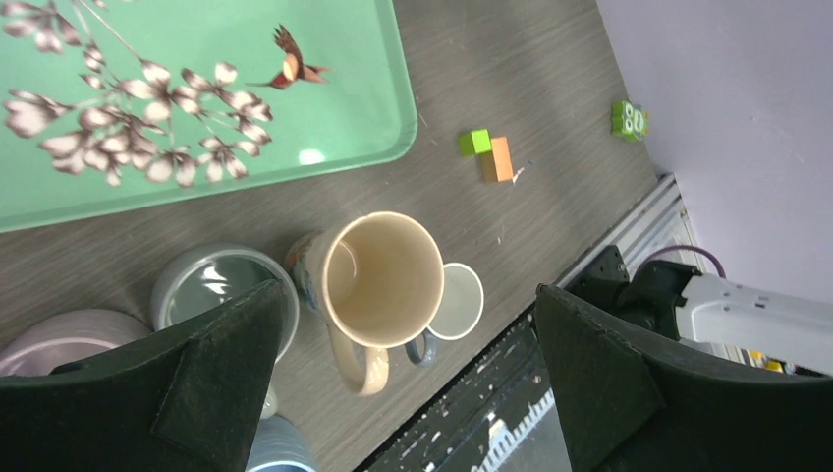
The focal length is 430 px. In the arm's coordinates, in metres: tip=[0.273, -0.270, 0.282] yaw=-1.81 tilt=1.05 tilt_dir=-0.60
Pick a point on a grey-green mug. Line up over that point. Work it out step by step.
Grey-green mug: pixel (211, 280)
Going straight down, the gripper lands at: (258, 278)
Error right in the picture: about -0.038 m
Error up in the picture: about -0.001 m
Picture right, in the arm's axes = (cos(yaw), sin(yaw)) = (cos(-1.81), sin(-1.81)) = (-0.237, -0.972)
Picture up, in the arm's axes = (-sin(yaw), cos(yaw)) = (0.972, -0.237)
Move = error right * picture right + error up * picture up = -0.038 * (-0.237, -0.972) + (-0.001) * (0.972, -0.237) = (0.008, 0.037) m
New position = tip + move = (0.273, -0.270) + (0.008, 0.037) = (0.281, -0.233) m
Distance to move = sqrt(0.008^2 + 0.037^2) = 0.038 m
Lined up before the move (within 0.02 m)? 0.038 >= 0.02, so no
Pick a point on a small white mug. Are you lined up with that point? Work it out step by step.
Small white mug: pixel (460, 300)
Going straight down, the gripper lands at: (258, 278)
Error right in the picture: about 0.166 m
Error up in the picture: about -0.020 m
Picture right, in the arm's axes = (cos(yaw), sin(yaw)) = (cos(-1.81), sin(-1.81)) = (-0.237, -0.972)
Picture up, in the arm's axes = (-sin(yaw), cos(yaw)) = (0.972, -0.237)
Move = error right * picture right + error up * picture up = 0.166 * (-0.237, -0.972) + (-0.020) * (0.972, -0.237) = (-0.059, -0.157) m
New position = tip + move = (0.273, -0.270) + (-0.059, -0.157) = (0.214, -0.427) m
Distance to move = sqrt((-0.059)^2 + (-0.157)^2) = 0.168 m
Lined up (within 0.02 m)? 0.168 >= 0.02, so no
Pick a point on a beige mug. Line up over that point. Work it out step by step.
Beige mug: pixel (383, 280)
Going straight down, the gripper lands at: (258, 278)
Error right in the picture: about 0.089 m
Error up in the picture: about -0.002 m
Picture right, in the arm's axes = (cos(yaw), sin(yaw)) = (cos(-1.81), sin(-1.81)) = (-0.237, -0.972)
Picture up, in the arm's axes = (-sin(yaw), cos(yaw)) = (0.972, -0.237)
Move = error right * picture right + error up * picture up = 0.089 * (-0.237, -0.972) + (-0.002) * (0.972, -0.237) = (-0.023, -0.086) m
New position = tip + move = (0.273, -0.270) + (-0.023, -0.086) = (0.250, -0.356) m
Distance to move = sqrt((-0.023)^2 + (-0.086)^2) = 0.089 m
Lined up before the move (within 0.02 m)? 0.089 >= 0.02, so no
